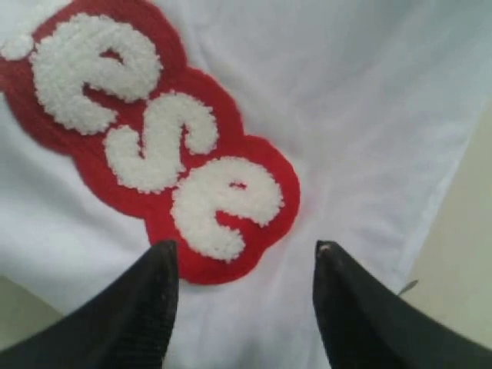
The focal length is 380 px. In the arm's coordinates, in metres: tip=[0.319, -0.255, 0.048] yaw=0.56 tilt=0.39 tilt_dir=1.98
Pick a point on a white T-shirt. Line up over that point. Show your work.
White T-shirt: pixel (367, 92)
Going straight down, the gripper lands at: (242, 247)
Gap right in the image ≈ 0.058 m
Gap up in the image ≈ 0.069 m
Image right, in the arm's axes = (cos(yaw), sin(yaw)) = (cos(0.56), sin(0.56)) = (0.847, 0.531)
Image up, in the arm's axes = (-sin(yaw), cos(yaw)) = (-0.531, 0.847)
Move = gap right × image right + gap up × image up = 0.058 × (0.847, 0.531) + 0.069 × (-0.531, 0.847) = (0.012, 0.089) m
Target = tip + move = (0.319, -0.255) + (0.012, 0.089) = (0.331, -0.166) m
Distance to move = √(0.012² + 0.089²) = 0.090 m
Lined up already (within 0.02 m)? 0.090 ≥ 0.02, so no
